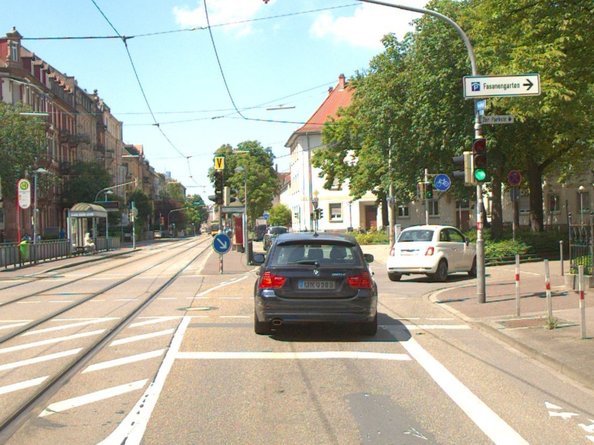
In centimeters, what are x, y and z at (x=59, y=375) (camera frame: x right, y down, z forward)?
(-242, 148, 883)

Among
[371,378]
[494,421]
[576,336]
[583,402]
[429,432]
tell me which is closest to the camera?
[429,432]

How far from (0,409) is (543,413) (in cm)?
455

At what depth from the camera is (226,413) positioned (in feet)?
23.5

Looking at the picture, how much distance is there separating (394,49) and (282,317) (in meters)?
27.6

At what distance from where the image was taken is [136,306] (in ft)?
55.9

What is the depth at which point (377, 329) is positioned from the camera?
39.5ft

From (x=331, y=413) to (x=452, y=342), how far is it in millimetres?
4628

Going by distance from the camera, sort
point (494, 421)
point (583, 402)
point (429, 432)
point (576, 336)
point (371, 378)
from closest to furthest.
point (429, 432) → point (494, 421) → point (583, 402) → point (371, 378) → point (576, 336)

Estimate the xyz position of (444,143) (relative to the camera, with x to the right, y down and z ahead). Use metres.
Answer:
(6.54, -3.31, 38.40)

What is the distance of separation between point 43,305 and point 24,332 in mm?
4844

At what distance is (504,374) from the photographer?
29.6 ft

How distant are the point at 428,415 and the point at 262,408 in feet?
4.56

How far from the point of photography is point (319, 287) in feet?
37.5

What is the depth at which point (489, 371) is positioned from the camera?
9.13 m

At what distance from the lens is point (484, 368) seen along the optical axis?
370 inches

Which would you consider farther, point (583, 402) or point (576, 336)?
point (576, 336)

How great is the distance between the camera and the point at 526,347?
11.1 metres

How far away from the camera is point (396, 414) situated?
7114 millimetres

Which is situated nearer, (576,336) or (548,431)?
(548,431)

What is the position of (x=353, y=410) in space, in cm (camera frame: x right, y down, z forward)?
(47, 150, 723)

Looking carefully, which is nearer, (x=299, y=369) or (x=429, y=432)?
(x=429, y=432)

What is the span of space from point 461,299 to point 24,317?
8.44 metres
